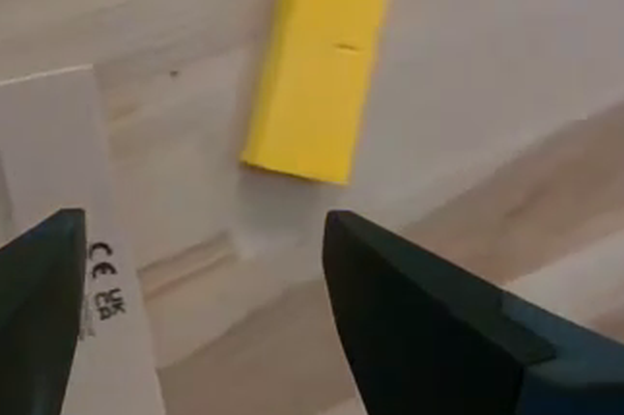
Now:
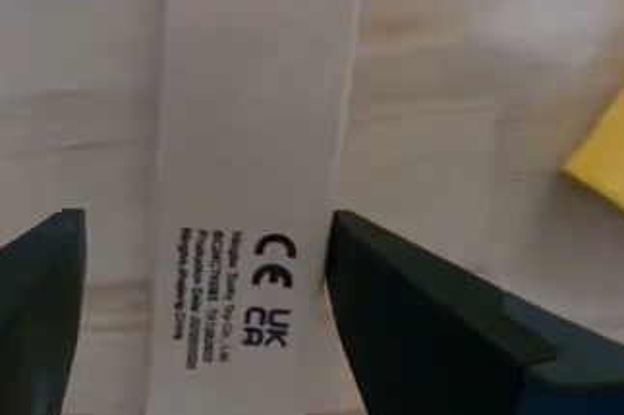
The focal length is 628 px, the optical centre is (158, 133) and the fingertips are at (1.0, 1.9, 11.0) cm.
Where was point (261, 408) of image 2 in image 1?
[125, 369]
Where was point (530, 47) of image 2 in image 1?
[201, 101]
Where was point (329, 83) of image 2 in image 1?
[97, 148]
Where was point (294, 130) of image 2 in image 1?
[86, 179]
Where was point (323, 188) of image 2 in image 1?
[116, 208]
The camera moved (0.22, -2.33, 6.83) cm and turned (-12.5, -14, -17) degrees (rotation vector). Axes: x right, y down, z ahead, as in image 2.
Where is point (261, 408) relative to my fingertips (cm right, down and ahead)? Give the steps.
Same point in image 1: (125, 369)
Lens distortion: small
Without the rotation = (125, 369) rotated by (12.5, 14, 17) degrees = (231, 228)
Shift in y = 228 - 408 = -180 px
Pixels from centre = 228 - 133 = 95 px
Depth = (focal length * move down - pixels from centre * move ahead) / shift = (628 * (-2.33) - 95 * 6.83) / (-180) = (-1463.24 - 648.85) / (-180) = -2112.09 / (-180) = 11.7 cm
Right of the camera = (x - centre x) * depth / focal length = (261 - 158) * 11.7 / 628 = 1.9 cm
Down from the camera = (y - centre y) * depth / focal length = (408 - 133) * 11.7 / 628 = 5.1 cm
From the fingertips = (right, down, depth) - fingertips = (1.9, 5.1, 11.7) - (1.0, 1.9, 11.0) = (0.9, 3.2, 0.7) cm
Between the fingers? no
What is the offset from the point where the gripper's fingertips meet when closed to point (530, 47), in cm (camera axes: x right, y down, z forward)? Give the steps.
Same point in image 1: (201, 101)
Lens distortion: small
Without the rotation = (201, 101) rotated by (12.5, 14, 17) degrees = (393, -4)
Shift in x = 393 - 530 = -137 px
Pixels from centre = 393 - 158 = 235 px
Depth = (focal length * move right - pixels from centre * move ahead) / shift = (628 * 0.22 - 235 * 6.83) / (-137) = (138.16 - 1605.05) / (-137) = -1466.89 / (-137) = 10.7 cm
Right of the camera = (x - centre x) * depth / focal length = (530 - 158) * 10.7 / 628 = 6.3 cm
Down from the camera = (y - centre y) * depth / focal length = (47 - 133) * 10.7 / 628 = -1.5 cm
From the fingertips = (right, down, depth) - fingertips = (6.3, -1.5, 10.7) - (1.0, 1.9, 11.0) = (5.3, -3.4, -0.3) cm
Between the fingers? no
